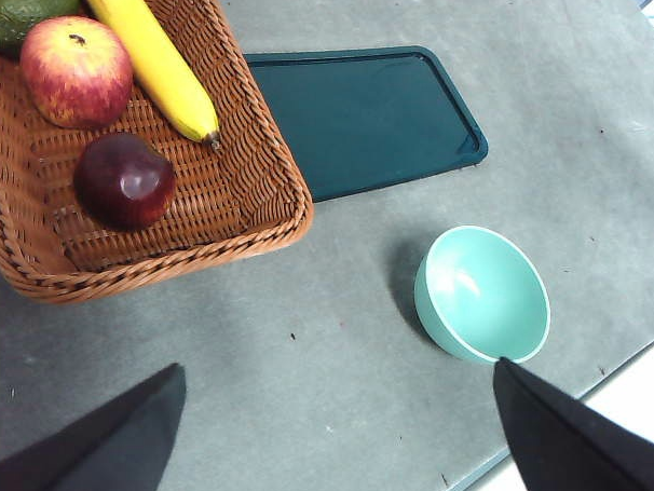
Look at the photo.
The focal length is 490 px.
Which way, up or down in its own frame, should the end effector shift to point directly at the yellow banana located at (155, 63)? Up.
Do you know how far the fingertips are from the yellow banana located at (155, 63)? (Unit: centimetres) About 33.9cm.
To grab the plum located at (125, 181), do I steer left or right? Left.
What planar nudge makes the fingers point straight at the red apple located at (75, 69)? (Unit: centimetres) Left: 17.3cm, then up: 7.3cm.
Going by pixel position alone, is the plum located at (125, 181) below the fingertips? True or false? False.
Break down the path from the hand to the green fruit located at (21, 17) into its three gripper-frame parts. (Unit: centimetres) Left: 22.4cm, then up: 10.8cm, then forward: 27.1cm.
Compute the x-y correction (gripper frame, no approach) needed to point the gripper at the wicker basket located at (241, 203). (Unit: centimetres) Left: 8.2cm, then down: 2.7cm.
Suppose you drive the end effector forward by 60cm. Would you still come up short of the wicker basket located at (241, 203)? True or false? False.
